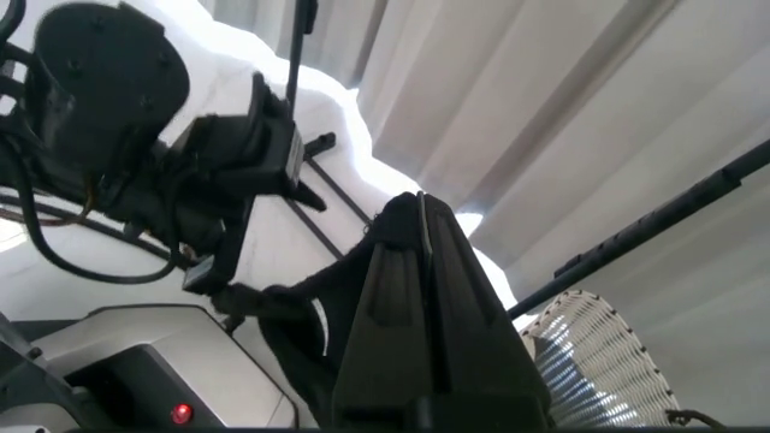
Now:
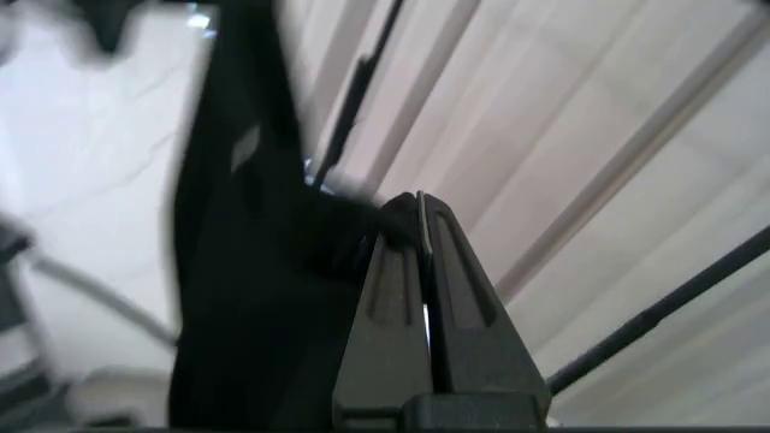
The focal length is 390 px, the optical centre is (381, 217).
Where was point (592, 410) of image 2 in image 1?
[626, 266]
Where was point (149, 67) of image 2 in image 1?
out of view
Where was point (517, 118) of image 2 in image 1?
out of view
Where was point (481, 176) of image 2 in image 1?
[495, 18]
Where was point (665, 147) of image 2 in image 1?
out of view
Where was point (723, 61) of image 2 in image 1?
out of view
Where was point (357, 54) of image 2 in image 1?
out of view
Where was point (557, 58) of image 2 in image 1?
out of view
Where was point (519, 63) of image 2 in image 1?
out of view
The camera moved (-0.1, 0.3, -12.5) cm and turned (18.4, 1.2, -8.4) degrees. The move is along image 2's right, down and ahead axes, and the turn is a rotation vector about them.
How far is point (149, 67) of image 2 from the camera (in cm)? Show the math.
Same point in image 1: out of view, so can't triangulate
Estimated depth ≈ 170.3 cm
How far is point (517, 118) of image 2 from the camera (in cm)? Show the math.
Same point in image 1: out of view, so can't triangulate
Estimated depth ≈ 101.3 cm
